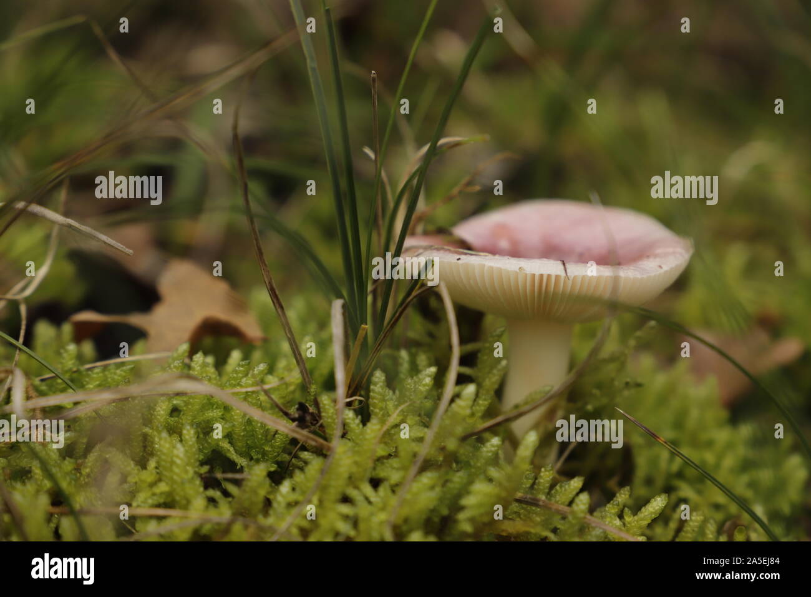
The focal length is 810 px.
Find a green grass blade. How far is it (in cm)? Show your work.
Pixel: (432, 152)
Edge pixels: (375, 327), (485, 18)
Span in pixels = √((485 − 375)² + (327 − 18)²) = 328 px
Actual span ≈ 6.3 cm
Depth = focal length × actual span ÷ span in pixels = 810 × 6.3 ÷ 328 = 15.6 cm
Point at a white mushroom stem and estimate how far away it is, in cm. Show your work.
Pixel: (535, 365)
Edge pixels: (521, 436), (544, 320)
Span in pixels = √((544 − 521)² + (436 − 320)²) = 118 px
Actual span ≈ 2.8 cm
Depth = focal length × actual span ÷ span in pixels = 810 × 2.8 ÷ 118 = 19.2 cm
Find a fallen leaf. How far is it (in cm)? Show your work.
Pixel: (181, 311)
Edge pixels: (70, 321), (246, 306)
Span in pixels = √((246 − 70)² + (321 − 306)²) = 177 px
Actual span ≈ 4.6 cm
Depth = focal length × actual span ÷ span in pixels = 810 × 4.6 ÷ 177 = 21.1 cm
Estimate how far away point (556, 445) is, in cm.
19.0
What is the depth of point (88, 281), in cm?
24.7
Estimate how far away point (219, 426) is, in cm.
16.3
